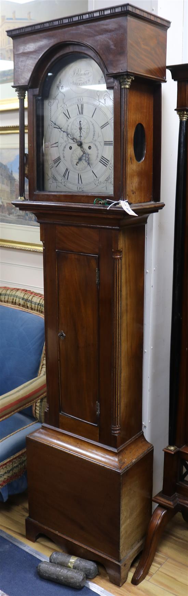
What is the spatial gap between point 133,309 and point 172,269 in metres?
0.25

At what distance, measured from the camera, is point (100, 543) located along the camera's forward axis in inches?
83.3

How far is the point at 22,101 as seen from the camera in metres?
2.01

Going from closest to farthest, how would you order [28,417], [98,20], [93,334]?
[98,20], [93,334], [28,417]

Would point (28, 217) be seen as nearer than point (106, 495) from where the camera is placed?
No

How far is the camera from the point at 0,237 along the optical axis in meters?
3.08

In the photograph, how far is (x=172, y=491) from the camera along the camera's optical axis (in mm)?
2168

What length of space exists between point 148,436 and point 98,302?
65 cm

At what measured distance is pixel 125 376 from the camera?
2.05m

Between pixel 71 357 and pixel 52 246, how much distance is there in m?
0.42

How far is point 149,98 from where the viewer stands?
1912 millimetres

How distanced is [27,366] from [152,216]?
3.36 ft

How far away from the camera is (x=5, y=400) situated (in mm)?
2266

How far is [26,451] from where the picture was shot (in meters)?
2.31

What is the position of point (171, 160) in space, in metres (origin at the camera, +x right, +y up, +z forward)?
(0.28, 0.50, 2.05)

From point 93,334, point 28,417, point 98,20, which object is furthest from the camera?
point 28,417

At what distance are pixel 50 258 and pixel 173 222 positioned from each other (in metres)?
0.49

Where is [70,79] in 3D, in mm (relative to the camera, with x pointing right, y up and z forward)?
(-78, 727, 1875)

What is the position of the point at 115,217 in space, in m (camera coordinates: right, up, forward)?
(0.07, 0.26, 1.79)

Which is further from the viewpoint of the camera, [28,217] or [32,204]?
[28,217]

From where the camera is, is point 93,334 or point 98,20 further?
point 93,334

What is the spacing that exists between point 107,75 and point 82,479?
142 centimetres

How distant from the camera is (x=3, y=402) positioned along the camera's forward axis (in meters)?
2.25
